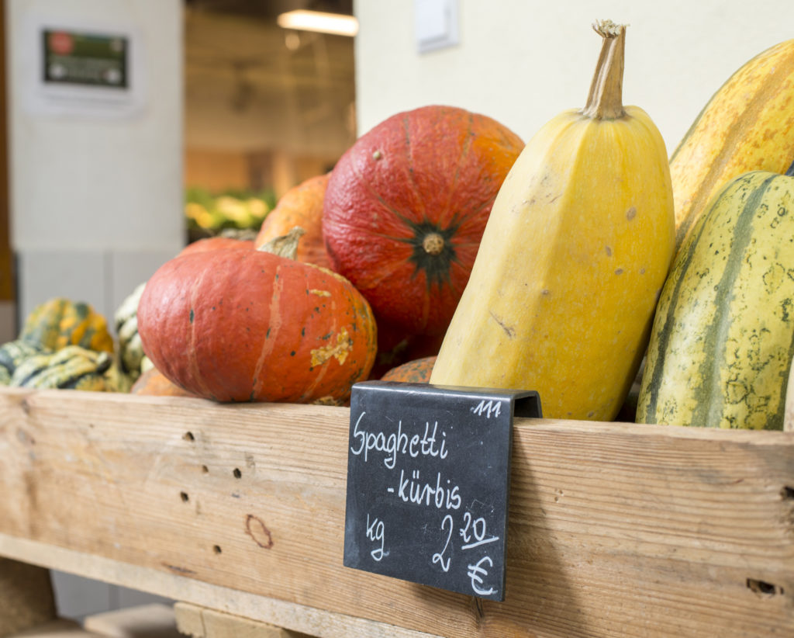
[request] Report the point-to-point distance between the green striped squash at pixel (66, 370) and the red kurbis pumpkin at pixel (257, 327). Reply in plain English.
[reply] ~35 cm
[request] Next, the distance between the chalkboard price sign at pixel (431, 483) and the pumpkin stem at pixel (607, 74). Reply in plain English.
[reply] Around 28 cm, point to point.
[request] i need the depth for the pumpkin stem at pixel (607, 74)
Reply in plain English.
[reply] About 77 cm.
[request] What's the distance to the red kurbis pumpkin at pixel (257, 327) from the camera position? Reply in plain English.
[reply] Depth: 82 cm.
[request] Compared with the chalkboard price sign at pixel (431, 483), is the green striped squash at pixel (66, 370) closer to the camera?
[reply] no
[request] Which one's further back, point (560, 93) or point (485, 271)? Reply in plain English.
[reply] The farther one is point (560, 93).
